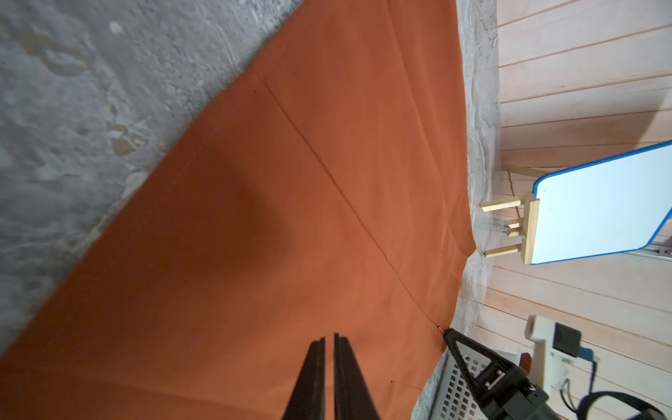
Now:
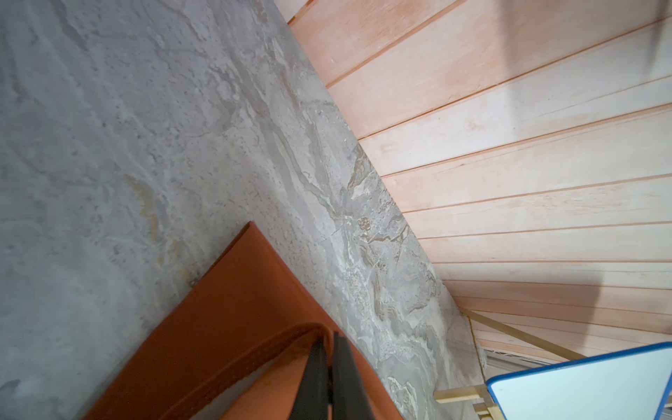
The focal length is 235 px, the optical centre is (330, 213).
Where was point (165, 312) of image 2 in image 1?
out of view
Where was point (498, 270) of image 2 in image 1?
[561, 103]
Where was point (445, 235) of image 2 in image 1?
[525, 57]
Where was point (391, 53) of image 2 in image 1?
out of view
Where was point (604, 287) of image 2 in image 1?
[660, 111]
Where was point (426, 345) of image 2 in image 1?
[484, 158]
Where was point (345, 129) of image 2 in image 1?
out of view
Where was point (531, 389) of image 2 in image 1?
[570, 189]
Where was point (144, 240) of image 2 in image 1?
out of view
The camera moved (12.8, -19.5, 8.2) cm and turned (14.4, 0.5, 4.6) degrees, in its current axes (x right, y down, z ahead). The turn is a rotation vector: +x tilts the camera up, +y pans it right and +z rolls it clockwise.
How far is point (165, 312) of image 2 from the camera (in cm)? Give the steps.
Same point in image 1: out of view, so can't triangulate
Estimated depth ≈ 12.8 cm
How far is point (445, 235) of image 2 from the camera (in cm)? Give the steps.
Same point in image 1: (525, 57)
Lens distortion: small, but non-square pixels can throw off triangulation
Estimated depth ≈ 36.5 cm
